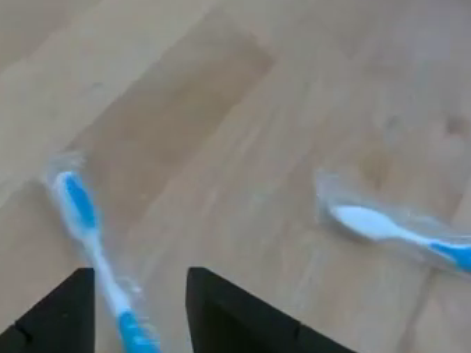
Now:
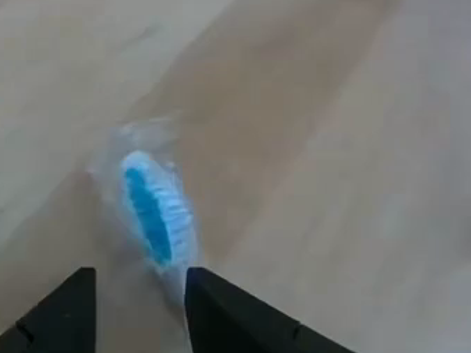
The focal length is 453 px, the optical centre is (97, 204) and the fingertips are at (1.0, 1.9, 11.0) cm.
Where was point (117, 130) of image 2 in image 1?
[57, 156]
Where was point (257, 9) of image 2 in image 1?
[168, 70]
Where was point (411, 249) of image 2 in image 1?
[266, 222]
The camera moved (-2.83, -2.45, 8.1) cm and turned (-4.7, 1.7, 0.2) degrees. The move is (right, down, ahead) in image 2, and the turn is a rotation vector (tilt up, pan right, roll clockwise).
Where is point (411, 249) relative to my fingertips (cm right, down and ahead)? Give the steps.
In image 1: (266, 222)
Lens distortion: small
With the camera's turn undone = (266, 222) rotated by (4.7, -1.7, -0.2) degrees = (251, 184)
Disparity in x = 251 − 411 = -160 px
Pixels from centre = 251 − 97 = 154 px
Depth = (focal length × move right − pixels from centre × move ahead) / disparity = (453 × (-2.83) − 154 × 8.1) / (-160) = (-1281.99 − 1247.4) / (-160) = -2529.39 / (-160) = 15.8 cm
Right of the camera ≈ 11.1 cm
Down from the camera ≈ 1.6 cm
Offset = (right, down, depth) − fingertips = (11.1, 1.6, 15.8) − (1.0, 1.9, 11.0) = (10.1, -0.3, 4.8) cm
Would closing now pinch that exact spot? no
